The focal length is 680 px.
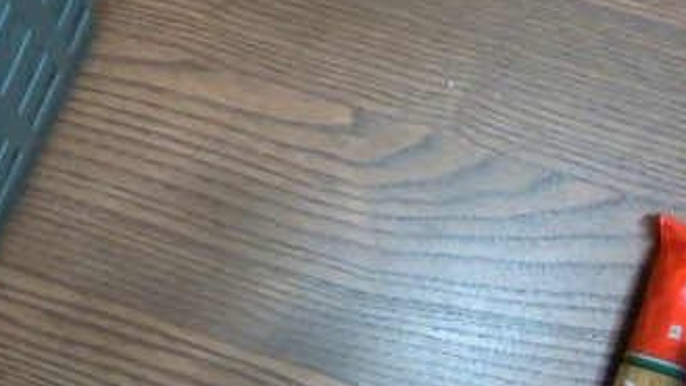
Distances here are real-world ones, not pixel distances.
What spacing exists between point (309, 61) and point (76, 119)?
11.6 centimetres

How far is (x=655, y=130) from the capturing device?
13.26 inches

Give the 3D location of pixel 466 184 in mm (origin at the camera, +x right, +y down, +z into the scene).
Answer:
(56, -4, 324)

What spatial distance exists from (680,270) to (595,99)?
0.089 metres

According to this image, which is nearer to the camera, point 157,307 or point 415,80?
point 157,307

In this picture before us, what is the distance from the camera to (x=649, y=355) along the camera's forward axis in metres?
0.293

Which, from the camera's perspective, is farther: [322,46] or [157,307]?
[322,46]

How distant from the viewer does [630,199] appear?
0.329 metres

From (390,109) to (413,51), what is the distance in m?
0.032

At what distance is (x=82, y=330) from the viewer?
29.6 centimetres

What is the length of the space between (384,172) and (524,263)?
7.6cm

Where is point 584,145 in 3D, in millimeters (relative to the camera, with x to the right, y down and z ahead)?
(113, -23, 333)

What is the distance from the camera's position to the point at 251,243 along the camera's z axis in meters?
0.310

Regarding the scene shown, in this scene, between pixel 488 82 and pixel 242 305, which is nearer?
pixel 242 305

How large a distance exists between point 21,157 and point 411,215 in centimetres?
17.3

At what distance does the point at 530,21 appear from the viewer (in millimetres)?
343

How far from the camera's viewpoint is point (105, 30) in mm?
326

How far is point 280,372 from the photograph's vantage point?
0.300 meters

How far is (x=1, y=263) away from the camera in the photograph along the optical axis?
0.298 m

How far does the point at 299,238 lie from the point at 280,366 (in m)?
0.058

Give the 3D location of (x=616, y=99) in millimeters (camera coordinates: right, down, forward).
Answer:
(130, -45, 339)
